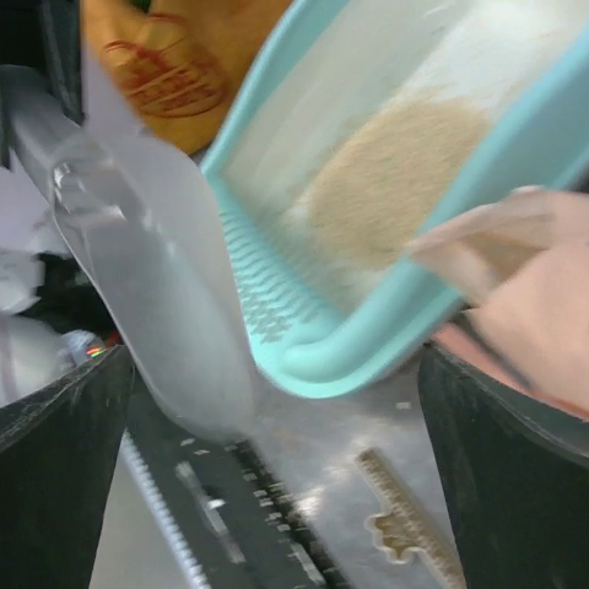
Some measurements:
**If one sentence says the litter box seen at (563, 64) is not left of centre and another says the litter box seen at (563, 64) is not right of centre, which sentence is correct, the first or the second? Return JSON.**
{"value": "the first"}

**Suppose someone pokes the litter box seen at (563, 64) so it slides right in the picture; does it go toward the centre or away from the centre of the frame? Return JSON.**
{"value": "away from the centre"}

